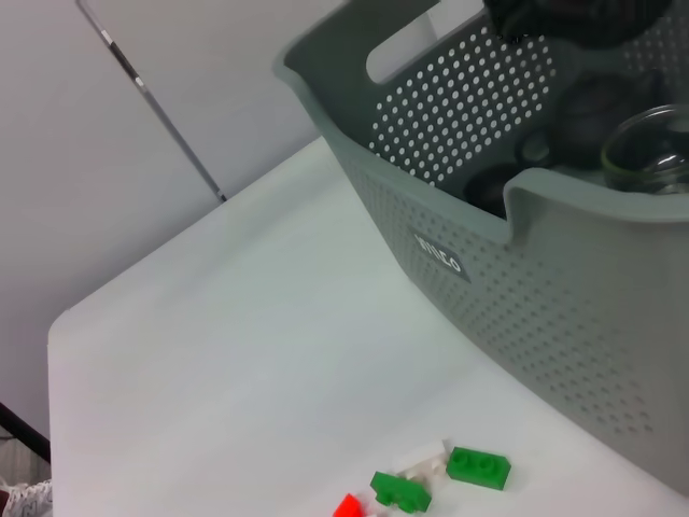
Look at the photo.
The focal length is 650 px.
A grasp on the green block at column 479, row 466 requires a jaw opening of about 0.7 inches.
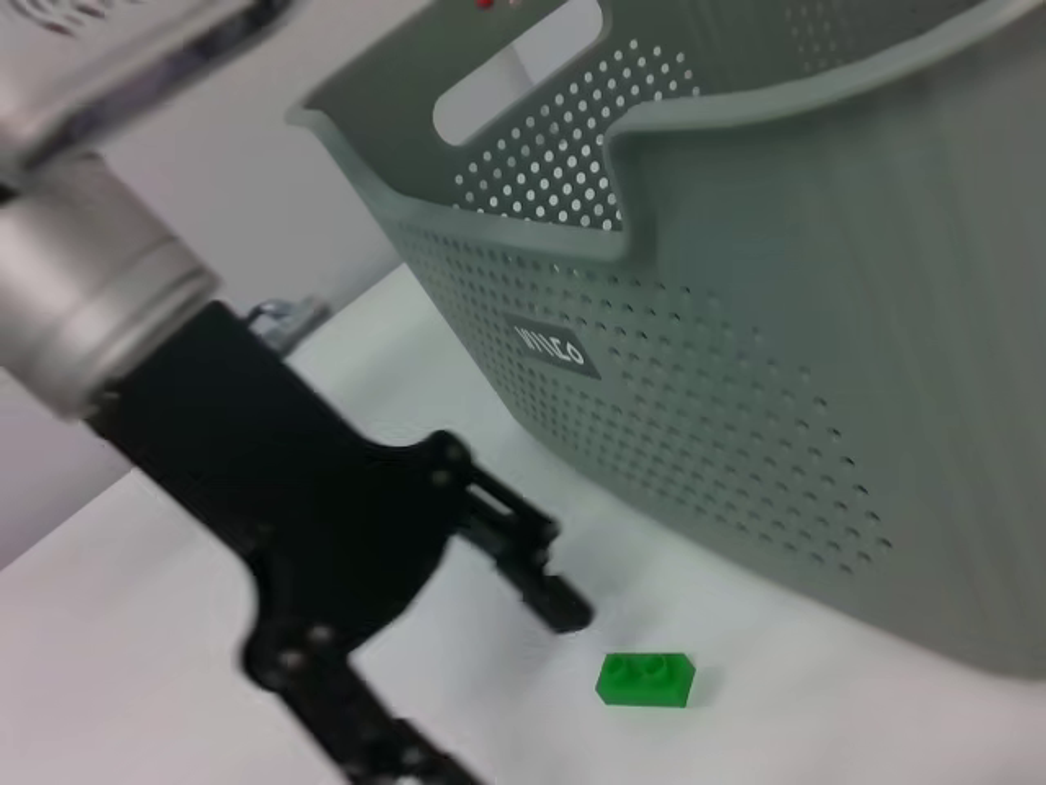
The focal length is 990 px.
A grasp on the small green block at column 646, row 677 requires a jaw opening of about 0.7 inches.
